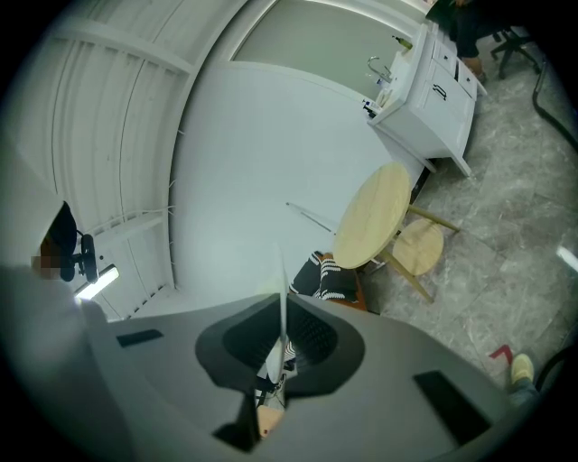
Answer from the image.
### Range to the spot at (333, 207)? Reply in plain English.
From where the picture was taken, the spot at (333, 207) is about 1.27 m away.

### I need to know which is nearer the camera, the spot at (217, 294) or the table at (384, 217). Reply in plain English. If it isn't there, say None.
Between the spot at (217, 294) and the table at (384, 217), the lens is nearest to the table at (384, 217).

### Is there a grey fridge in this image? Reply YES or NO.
NO.

